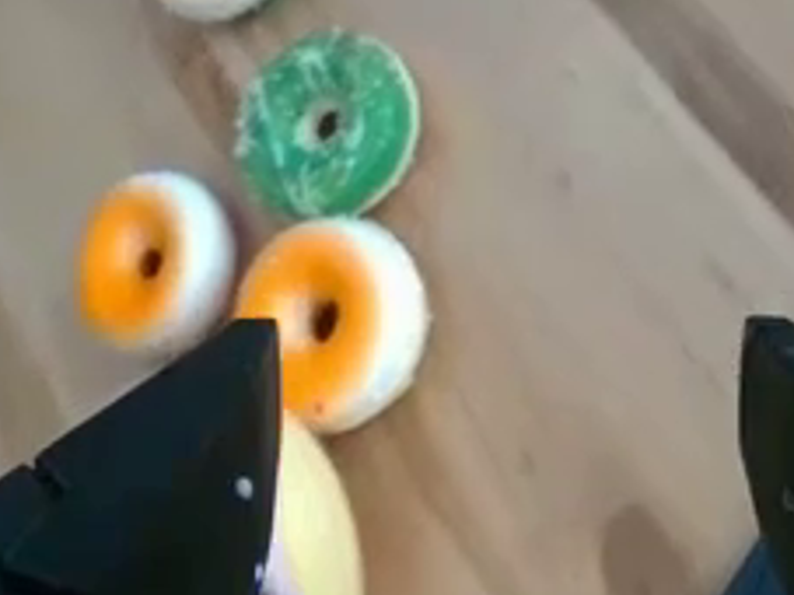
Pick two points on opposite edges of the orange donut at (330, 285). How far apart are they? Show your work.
Physical span ≈ 4.6 cm
Edge pixels: (292, 228), (387, 403)
Apparent span = √((387 - 292)² + (403 - 228)²) = 199 px
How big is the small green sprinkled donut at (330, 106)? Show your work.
Physical span ≈ 4.6 cm
Edge pixels: (327, 33), (327, 215)
Apparent span = 215 - 33 = 182 px
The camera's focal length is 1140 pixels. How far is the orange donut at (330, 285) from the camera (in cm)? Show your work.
Depth = focal length × physical span / apparent span = 1140 × 4.6 / 199 = 26.4 cm
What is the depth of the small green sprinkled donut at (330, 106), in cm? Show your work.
Depth = focal length × physical span / apparent span = 1140 × 4.6 / 182 = 28.8 cm
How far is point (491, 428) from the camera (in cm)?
24.8
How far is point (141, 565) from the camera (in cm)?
6.7
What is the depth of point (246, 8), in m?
0.313
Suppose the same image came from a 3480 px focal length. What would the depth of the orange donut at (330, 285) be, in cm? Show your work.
Depth = focal length × physical span / apparent span = 3480 × 4.6 / 199 = 80.4 cm
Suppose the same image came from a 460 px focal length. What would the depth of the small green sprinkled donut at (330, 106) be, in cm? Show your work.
Depth = focal length × physical span / apparent span = 460 × 4.6 / 182 = 11.6 cm
